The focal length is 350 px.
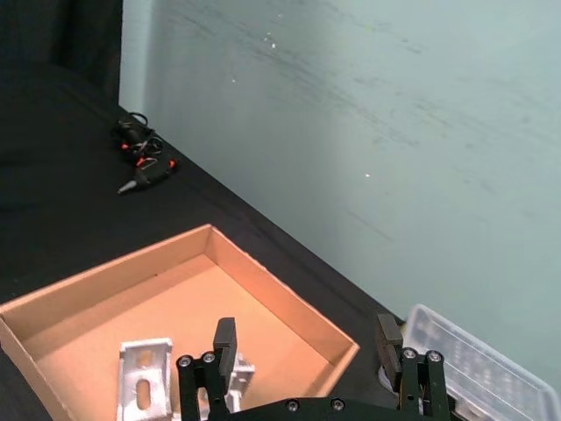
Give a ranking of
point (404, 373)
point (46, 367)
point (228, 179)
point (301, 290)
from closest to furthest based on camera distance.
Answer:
point (404, 373)
point (46, 367)
point (301, 290)
point (228, 179)

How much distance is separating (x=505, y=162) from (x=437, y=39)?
0.749 ft

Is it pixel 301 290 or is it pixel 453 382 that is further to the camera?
pixel 301 290

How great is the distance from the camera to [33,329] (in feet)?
0.84

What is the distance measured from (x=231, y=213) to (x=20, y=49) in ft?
1.97

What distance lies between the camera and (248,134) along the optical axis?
84.4cm

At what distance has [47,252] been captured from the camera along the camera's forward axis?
1.074ft

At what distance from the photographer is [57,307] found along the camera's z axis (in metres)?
0.26

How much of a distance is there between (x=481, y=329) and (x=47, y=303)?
0.68 metres

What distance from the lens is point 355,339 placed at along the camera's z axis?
1.225ft

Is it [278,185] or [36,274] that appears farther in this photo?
[278,185]

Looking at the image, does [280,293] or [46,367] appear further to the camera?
[280,293]

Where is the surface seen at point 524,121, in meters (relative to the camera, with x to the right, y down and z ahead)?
(0.371, -0.136, 0.518)

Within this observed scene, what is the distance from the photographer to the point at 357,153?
0.69 m

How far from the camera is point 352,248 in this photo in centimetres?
75.1

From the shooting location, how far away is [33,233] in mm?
339

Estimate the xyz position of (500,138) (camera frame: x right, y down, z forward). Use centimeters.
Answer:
(34.9, -11.6, 54.2)

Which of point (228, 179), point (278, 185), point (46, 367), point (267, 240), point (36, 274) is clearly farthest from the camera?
point (228, 179)

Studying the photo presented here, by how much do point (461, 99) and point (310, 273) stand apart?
386mm

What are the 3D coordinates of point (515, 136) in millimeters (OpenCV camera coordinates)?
(365, -116, 529)

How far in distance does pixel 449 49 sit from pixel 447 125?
12.1 cm

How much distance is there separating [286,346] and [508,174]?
0.46m

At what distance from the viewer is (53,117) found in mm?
530
